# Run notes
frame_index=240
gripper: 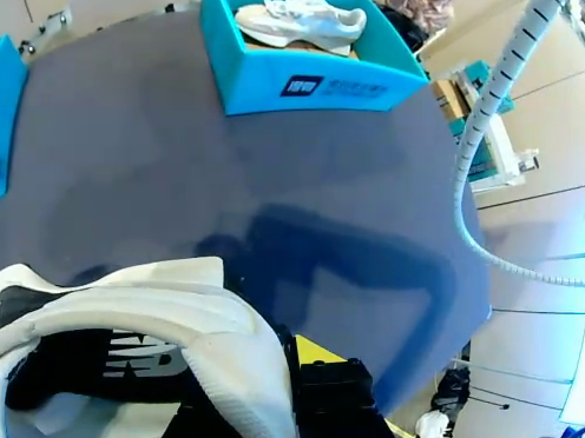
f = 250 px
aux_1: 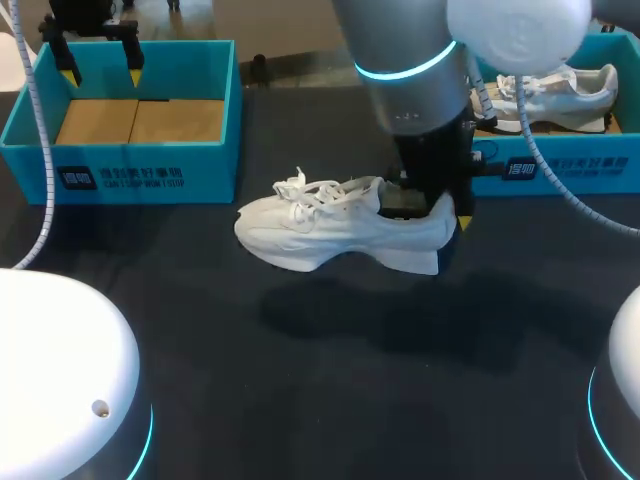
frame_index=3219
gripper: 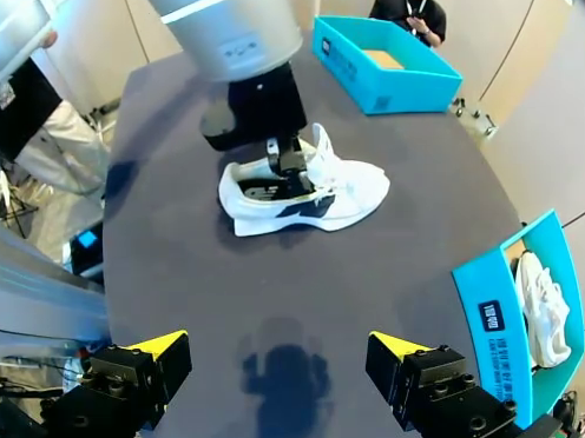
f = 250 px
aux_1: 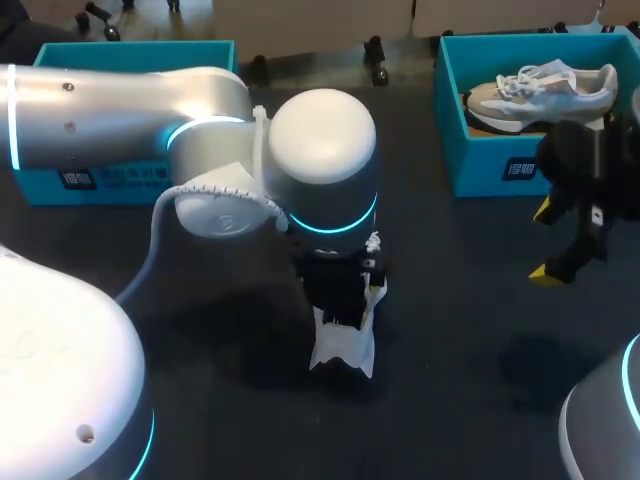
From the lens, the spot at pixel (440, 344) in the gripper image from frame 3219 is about 34.3 cm away.
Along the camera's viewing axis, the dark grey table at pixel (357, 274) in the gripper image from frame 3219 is 39.5 cm out.
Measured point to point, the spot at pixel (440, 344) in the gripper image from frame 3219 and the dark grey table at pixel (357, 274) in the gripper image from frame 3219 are 20.7 cm apart.
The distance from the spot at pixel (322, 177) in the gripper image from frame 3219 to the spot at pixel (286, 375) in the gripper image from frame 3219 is 30.2 cm.
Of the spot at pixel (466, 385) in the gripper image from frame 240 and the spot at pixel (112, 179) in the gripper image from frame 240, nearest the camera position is the spot at pixel (112, 179) in the gripper image from frame 240.
